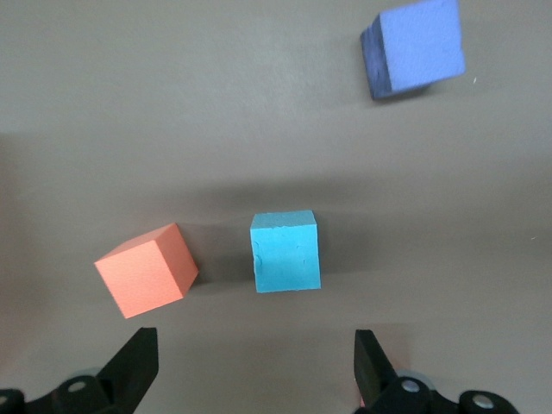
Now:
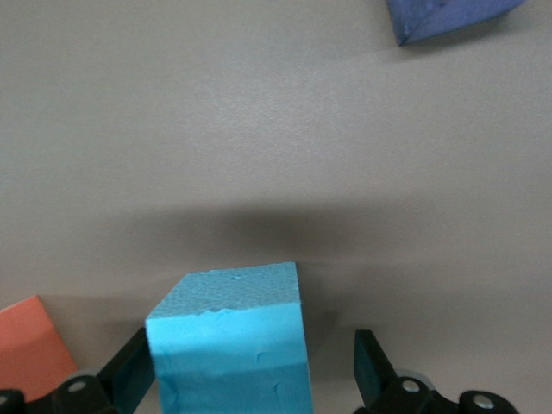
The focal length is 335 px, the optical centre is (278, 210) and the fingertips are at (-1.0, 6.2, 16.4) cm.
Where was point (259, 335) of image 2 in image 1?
[298, 237]
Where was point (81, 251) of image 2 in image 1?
[197, 201]
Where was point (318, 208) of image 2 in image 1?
[325, 182]
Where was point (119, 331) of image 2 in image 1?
[217, 243]
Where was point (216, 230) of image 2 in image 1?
[269, 193]
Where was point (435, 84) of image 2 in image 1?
[393, 120]
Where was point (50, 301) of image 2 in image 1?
[181, 226]
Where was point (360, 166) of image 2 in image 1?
[349, 162]
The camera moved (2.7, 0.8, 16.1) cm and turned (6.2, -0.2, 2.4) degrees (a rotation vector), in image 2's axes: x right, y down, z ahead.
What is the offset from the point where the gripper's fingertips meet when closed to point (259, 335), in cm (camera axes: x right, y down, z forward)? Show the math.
In image 1: (298, 237)
Lens distortion: small
With the camera's turn undone = (298, 237) rotated by (-6.2, 0.2, -2.4) degrees = (301, 273)
Parallax in y = 273 − 335 = -62 px
Pixels from centre = 273 − 210 = 63 px
Depth = (focal length × move down − pixels from centre × move ahead) ÷ parallax = (335 × 0.8 − 63 × 16.1) ÷ (-62) = (268 − 1014.3) ÷ (-62) = -746.3 ÷ (-62) = 12.0 cm
Right of the camera = (x − centre x) × depth ÷ focal length = (259 − 278) × 12.0 ÷ 335 = -0.7 cm
Down from the camera = (y − centre y) × depth ÷ focal length = (335 − 210) × 12.0 ÷ 335 = 4.5 cm
From the fingertips = (right, down, depth) − fingertips = (-0.7, 4.5, 12.0) − (-1.0, 6.2, 16.4) = (0.3, -1.7, -4.4) cm
If I closed now, would that point be between the fingertips? no
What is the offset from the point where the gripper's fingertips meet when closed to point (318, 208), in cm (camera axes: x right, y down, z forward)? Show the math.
In image 1: (325, 182)
Lens distortion: small
With the camera's turn undone = (325, 182) rotated by (-6.2, 0.2, -2.4) degrees = (326, 216)
Parallax in x = 326 − 318 = 8 px, too small to triangulate
Depth ≈ 17.6 cm
Right of the camera = (x − centre x) × depth ÷ focal length = (318 − 278) × 17.6 ÷ 335 = 2.1 cm
Down from the camera = (y − centre y) × depth ÷ focal length = (208 − 210) × 17.6 ÷ 335 = -0.1 cm
From the fingertips = (right, down, depth) − fingertips = (2.1, -0.1, 17.6) − (-1.0, 6.2, 16.4) = (3.1, -6.3, 1.2) cm
If I closed now, would that point be between the fingertips? no
